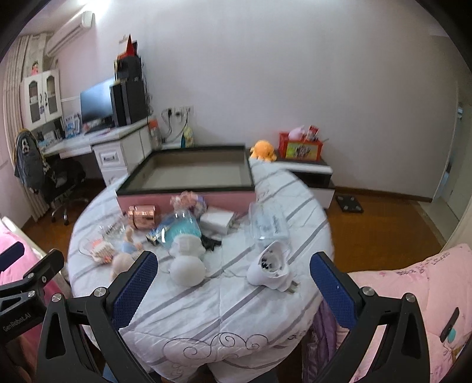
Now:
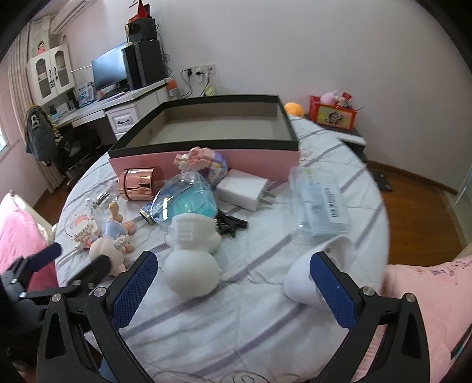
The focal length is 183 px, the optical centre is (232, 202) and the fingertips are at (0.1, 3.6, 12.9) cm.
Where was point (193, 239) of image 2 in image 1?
[189, 249]
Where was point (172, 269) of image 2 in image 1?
[177, 267]
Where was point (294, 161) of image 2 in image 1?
[253, 199]
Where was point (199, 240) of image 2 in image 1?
[193, 250]
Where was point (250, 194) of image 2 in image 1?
[222, 223]
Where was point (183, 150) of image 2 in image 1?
[175, 193]
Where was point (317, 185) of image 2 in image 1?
[267, 214]
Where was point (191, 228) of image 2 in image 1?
[187, 242]
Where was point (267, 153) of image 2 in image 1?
[233, 195]
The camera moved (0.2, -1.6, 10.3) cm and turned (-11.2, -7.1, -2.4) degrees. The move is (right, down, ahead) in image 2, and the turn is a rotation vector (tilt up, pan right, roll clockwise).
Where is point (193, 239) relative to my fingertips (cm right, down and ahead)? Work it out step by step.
Match in image 1: (189, 249)
Lens distortion: small
With the camera's turn undone = (189, 249) rotated by (11.2, 7.1, 2.4) degrees = (212, 210)
Disparity in y = 210 - 239 = -29 px
Pixels from centre = 210 - 202 = 8 px
Depth = (focal length × move down - pixels from centre × move ahead) / disparity = (183 × (-1.6) - 8 × 10.3) / (-29) = (-292.8 - 82.4) / (-29) = -375.2 / (-29) = 12.9 cm
Right of the camera = (x - centre x) × depth / focal length = (193 - 232) × 12.9 / 183 = -2.7 cm
Down from the camera = (y - centre y) × depth / focal length = (239 - 202) × 12.9 / 183 = 2.6 cm
From the fingertips = (right, down, depth) - fingertips = (-2.7, 2.6, 12.9) - (0.1, 3.6, 12.9) = (-2.8, -1.0, 0.0) cm
Between the fingers? maybe
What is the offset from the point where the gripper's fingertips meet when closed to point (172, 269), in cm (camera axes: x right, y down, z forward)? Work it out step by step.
Match in image 1: (177, 267)
Lens distortion: small
With the camera's turn undone = (177, 267) rotated by (11.2, 7.1, 2.4) degrees = (201, 226)
Disparity in y = 226 - 269 = -43 px
Pixels from centre = 226 - 202 = 24 px
Depth = (focal length × move down - pixels from centre × move ahead) / disparity = (183 × (-1.6) - 24 × 10.3) / (-43) = (-292.8 - 247.2) / (-43) = -540 / (-43) = 12.6 cm
Right of the camera ≈ -4.5 cm
Down from the camera ≈ 5.1 cm
From the fingertips = (right, down, depth) - fingertips = (-4.5, 5.1, 12.6) - (0.1, 3.6, 12.9) = (-4.6, 1.5, -0.3) cm
Between the fingers? maybe
